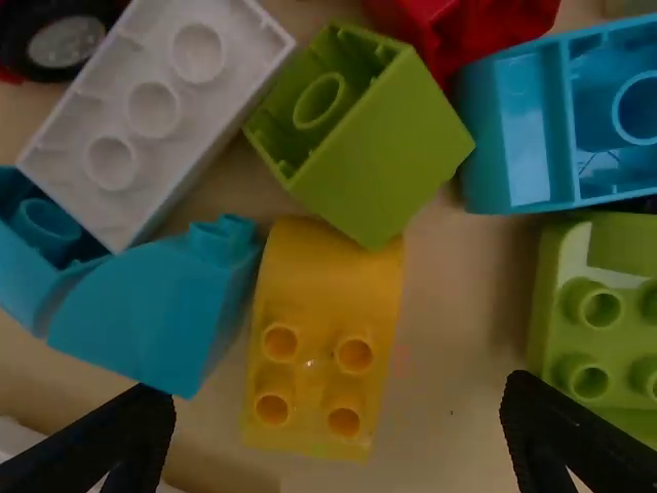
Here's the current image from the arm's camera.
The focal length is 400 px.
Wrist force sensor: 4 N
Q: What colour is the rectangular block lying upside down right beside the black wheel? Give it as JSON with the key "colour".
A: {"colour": "white"}
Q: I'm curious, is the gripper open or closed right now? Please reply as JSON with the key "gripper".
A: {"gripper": "open"}
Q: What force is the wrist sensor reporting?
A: 4 N
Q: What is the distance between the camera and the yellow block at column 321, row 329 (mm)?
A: 88
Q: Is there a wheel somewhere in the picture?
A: Yes, at the top left.
